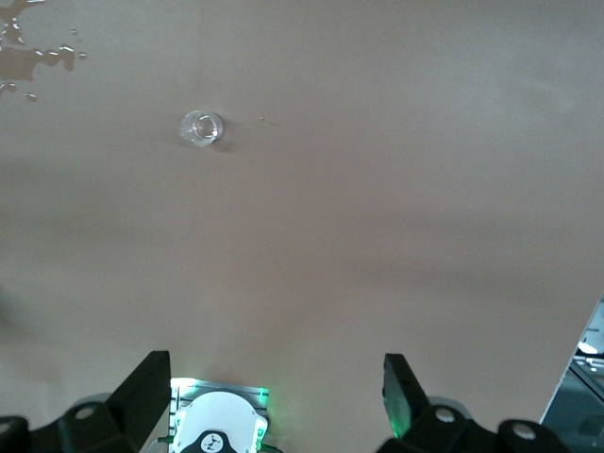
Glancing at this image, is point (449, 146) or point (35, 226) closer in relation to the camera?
point (449, 146)

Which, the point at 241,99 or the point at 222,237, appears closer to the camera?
the point at 241,99

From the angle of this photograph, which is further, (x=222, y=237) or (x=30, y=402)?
(x=30, y=402)

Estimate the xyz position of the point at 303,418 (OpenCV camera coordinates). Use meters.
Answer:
(-0.002, 0.398, 0.759)

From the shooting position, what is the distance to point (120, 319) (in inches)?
26.73

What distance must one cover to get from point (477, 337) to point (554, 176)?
32.3 centimetres

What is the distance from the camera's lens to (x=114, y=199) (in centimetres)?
60.4

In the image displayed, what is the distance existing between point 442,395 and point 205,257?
1.810ft

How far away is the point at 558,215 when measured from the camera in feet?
2.029

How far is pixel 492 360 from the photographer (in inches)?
28.14

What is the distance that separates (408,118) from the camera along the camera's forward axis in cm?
56.5

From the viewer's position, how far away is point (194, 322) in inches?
26.83

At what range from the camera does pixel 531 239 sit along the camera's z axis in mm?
632

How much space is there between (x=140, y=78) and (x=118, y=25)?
7.4 centimetres

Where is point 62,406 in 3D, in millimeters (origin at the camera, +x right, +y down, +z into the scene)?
(-497, 366, 744)

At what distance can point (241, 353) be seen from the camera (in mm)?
705

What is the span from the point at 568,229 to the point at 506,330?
0.217 m

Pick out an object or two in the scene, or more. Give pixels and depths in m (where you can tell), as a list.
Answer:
- clear glass [203, 127]
- spill [28, 57]: 0.533 m
